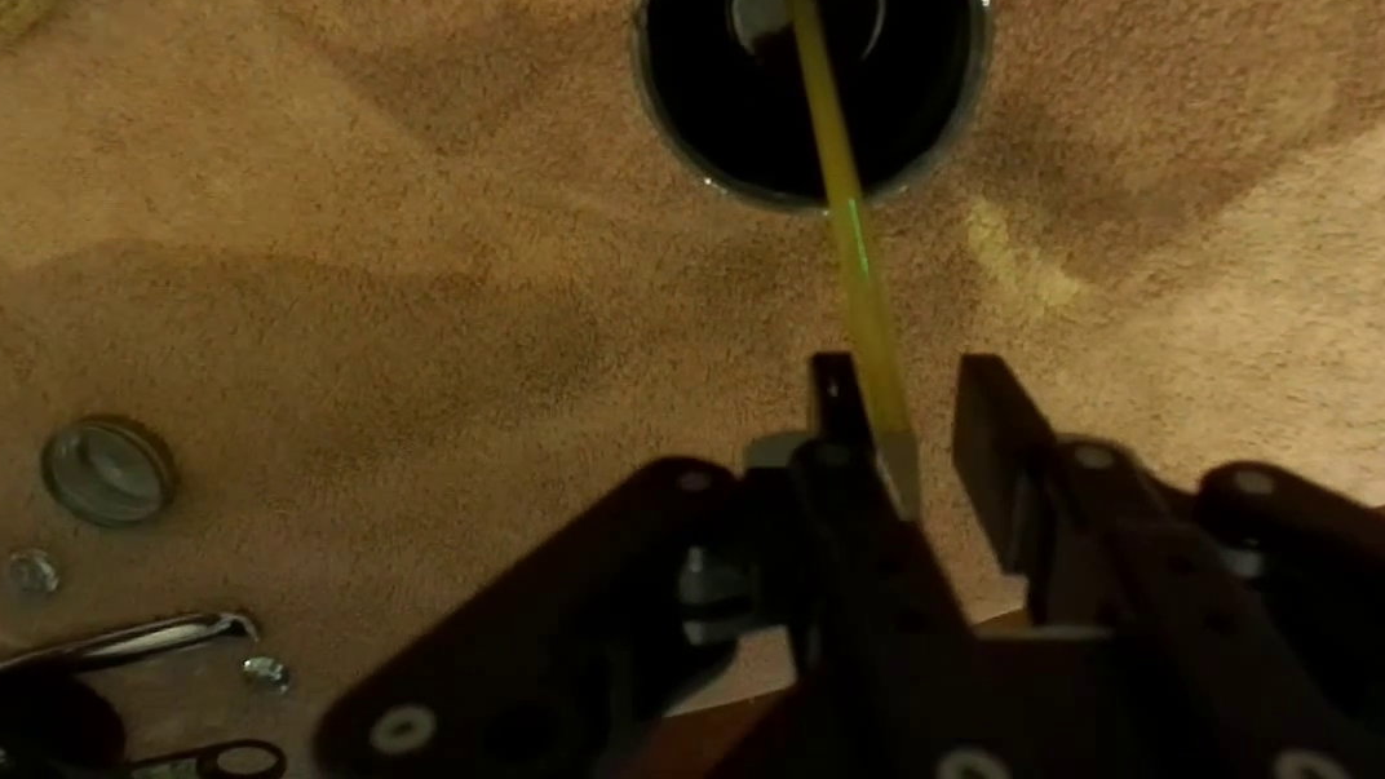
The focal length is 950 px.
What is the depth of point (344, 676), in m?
0.383
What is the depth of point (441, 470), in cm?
34.2
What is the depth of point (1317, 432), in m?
0.318
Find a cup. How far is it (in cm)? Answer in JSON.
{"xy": [743, 63], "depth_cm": 26.5}
